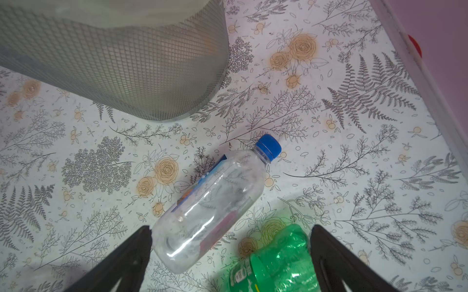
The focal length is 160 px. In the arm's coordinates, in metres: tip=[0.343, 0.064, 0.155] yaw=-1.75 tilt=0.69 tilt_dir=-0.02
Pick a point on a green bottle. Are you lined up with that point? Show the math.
Green bottle: pixel (277, 269)
Going straight down, the gripper lands at: (243, 209)
Gap right in the picture ~ 0.034 m
Gap up in the picture ~ -0.052 m
Picture right, in the arm's axes = (cos(yaw), sin(yaw)) = (cos(-1.75), sin(-1.75)) = (-0.178, -0.984)
Picture up, in the arm's axes = (-sin(yaw), cos(yaw)) = (0.984, -0.178)
Move = gap right * picture right + gap up * picture up = 0.034 * (-0.178, -0.984) + (-0.052) * (0.984, -0.178) = (-0.057, -0.024) m
Target = tip + move = (0.343, 0.064) + (-0.057, -0.024) = (0.286, 0.040) m
Distance to move = sqrt((-0.057)**2 + (-0.024)**2) = 0.062 m
Lined up (within 0.02 m)? 0.062 >= 0.02, so no
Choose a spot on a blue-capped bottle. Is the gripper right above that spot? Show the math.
Blue-capped bottle: pixel (184, 231)
Going straight down, the gripper lands at: (243, 209)
Gap right in the picture ~ -0.061 m
Gap up in the picture ~ -0.018 m
Picture right, in the arm's axes = (cos(yaw), sin(yaw)) = (cos(-1.75), sin(-1.75)) = (-0.178, -0.984)
Picture up, in the arm's axes = (-sin(yaw), cos(yaw)) = (0.984, -0.178)
Move = gap right * picture right + gap up * picture up = -0.061 * (-0.178, -0.984) + (-0.018) * (0.984, -0.178) = (-0.007, 0.063) m
Target = tip + move = (0.343, 0.064) + (-0.007, 0.063) = (0.336, 0.127) m
Distance to move = sqrt((-0.007)**2 + 0.063**2) = 0.063 m
Lined up (within 0.02 m)? 0.063 >= 0.02, so no
